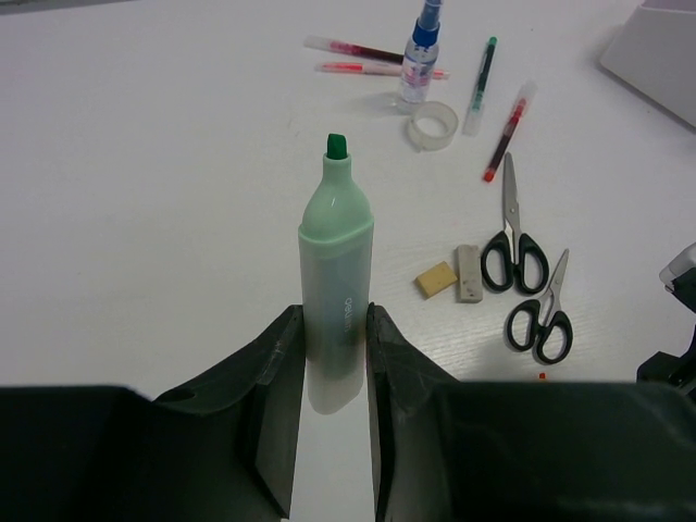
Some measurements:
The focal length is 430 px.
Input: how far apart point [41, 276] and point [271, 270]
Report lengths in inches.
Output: 8
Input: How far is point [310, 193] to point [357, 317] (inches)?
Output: 12
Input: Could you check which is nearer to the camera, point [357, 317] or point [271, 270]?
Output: point [357, 317]
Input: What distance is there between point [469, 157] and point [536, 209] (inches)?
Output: 3
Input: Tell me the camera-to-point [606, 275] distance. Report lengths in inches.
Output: 16
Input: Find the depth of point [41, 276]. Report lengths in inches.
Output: 15
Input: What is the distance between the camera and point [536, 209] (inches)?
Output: 17
